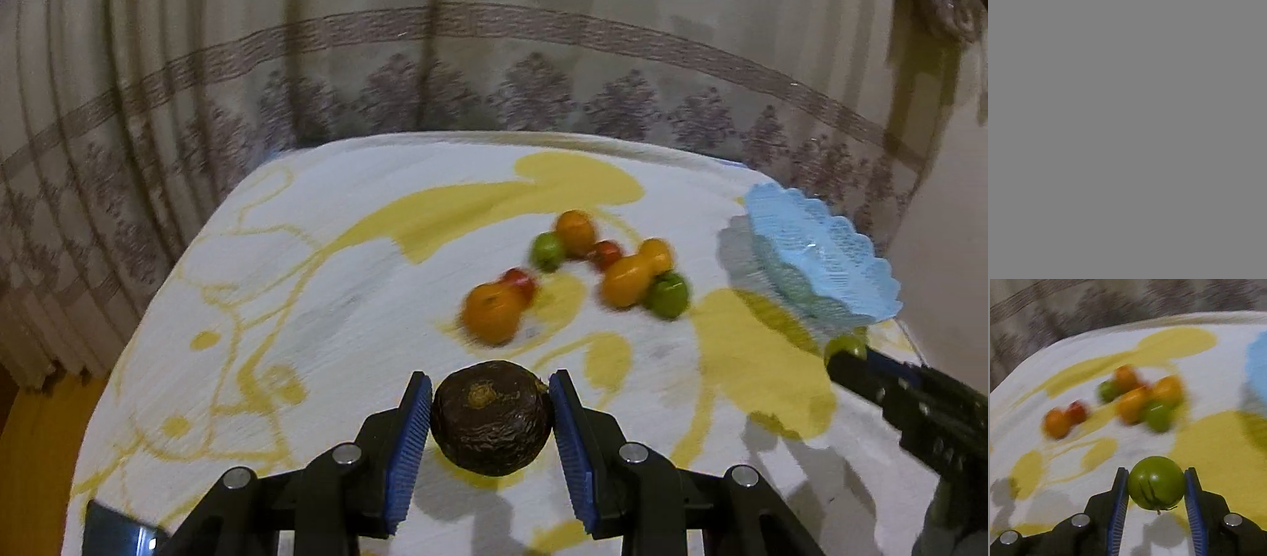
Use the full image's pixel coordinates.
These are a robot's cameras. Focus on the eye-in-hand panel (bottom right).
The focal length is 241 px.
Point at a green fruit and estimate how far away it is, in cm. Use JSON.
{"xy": [1156, 483], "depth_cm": 10.9}
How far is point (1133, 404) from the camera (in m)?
0.269
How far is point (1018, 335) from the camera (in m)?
0.549
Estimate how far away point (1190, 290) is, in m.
0.502
